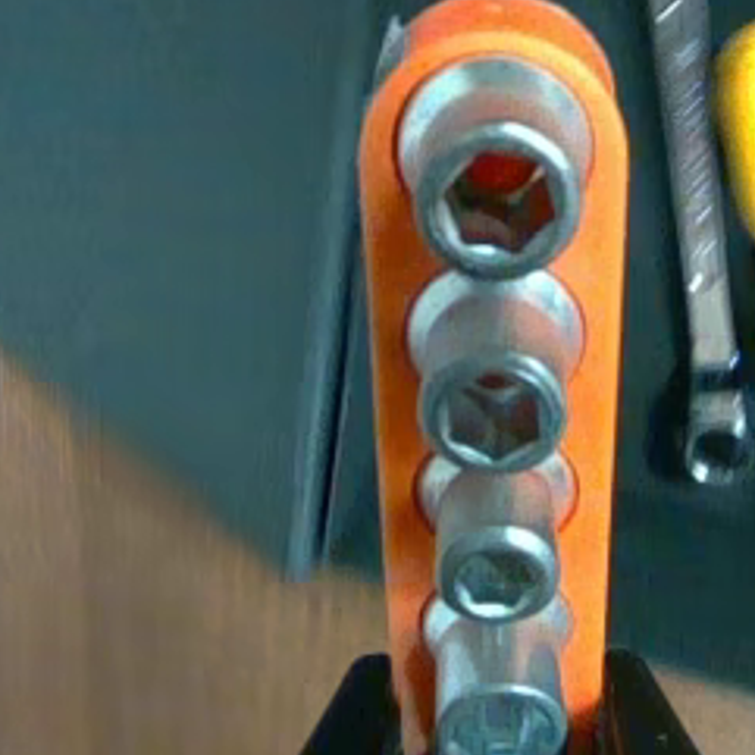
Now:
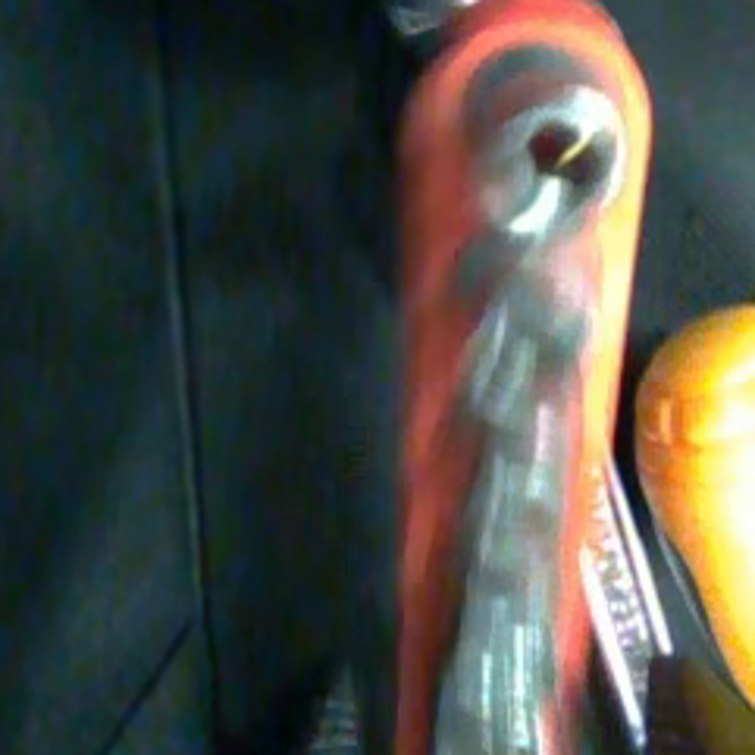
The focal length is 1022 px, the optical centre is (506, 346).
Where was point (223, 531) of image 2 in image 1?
hidden
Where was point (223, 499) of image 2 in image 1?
hidden
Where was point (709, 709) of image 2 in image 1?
on the gripper
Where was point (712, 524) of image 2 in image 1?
[738, 103]
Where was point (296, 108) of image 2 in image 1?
out of view
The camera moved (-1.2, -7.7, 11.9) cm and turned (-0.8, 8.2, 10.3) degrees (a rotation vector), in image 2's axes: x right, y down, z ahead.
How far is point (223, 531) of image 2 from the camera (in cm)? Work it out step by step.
Same point in image 1: hidden, so can't triangulate
Depth by eye ≈ 13.7 cm
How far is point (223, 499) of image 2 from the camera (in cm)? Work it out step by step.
Same point in image 1: hidden, so can't triangulate
Depth by eye ≈ 13.5 cm
